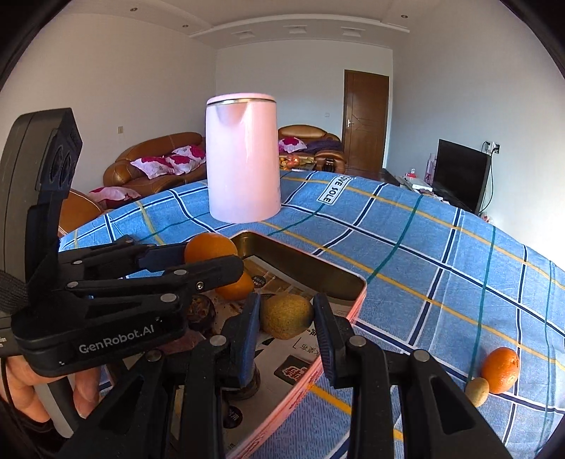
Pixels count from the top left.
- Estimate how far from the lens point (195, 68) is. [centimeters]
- It's about 274.7 cm away.
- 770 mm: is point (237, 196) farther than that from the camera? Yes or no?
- no
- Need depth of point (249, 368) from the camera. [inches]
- Depth: 2.9 in.
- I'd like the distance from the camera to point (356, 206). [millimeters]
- It's roughly 361 mm from the lens.
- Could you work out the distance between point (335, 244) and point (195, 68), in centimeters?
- Straight line: 436.6 cm.
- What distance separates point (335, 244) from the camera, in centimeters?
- Roughly 30.3 cm from the viewpoint.
